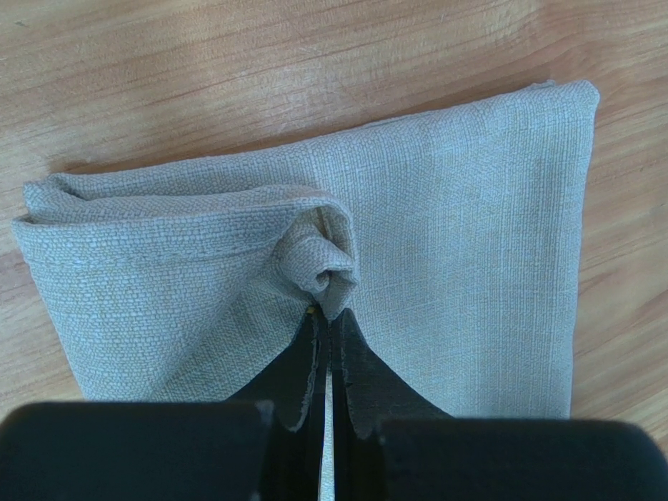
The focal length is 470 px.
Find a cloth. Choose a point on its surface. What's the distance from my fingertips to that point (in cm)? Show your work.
Where the fingertips would meet: at (330, 321), depth: about 14.9 cm
Cloth: at (401, 219), depth: about 14.9 cm
Ahead = object depth - fingertip depth = 14.9 - 14.9 = 0.0 cm
Right of the fingertips: about 2.3 cm
Down from the fingertips: about -3.3 cm
Straight-line distance = sqrt(ahead^2 + right^2 + down^2) = sqrt(0.0^2 + 2.3^2 + (-3.3)^2) = 4.0 cm
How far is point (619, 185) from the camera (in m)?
0.175
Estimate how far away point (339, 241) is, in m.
0.143
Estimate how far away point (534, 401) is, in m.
0.192
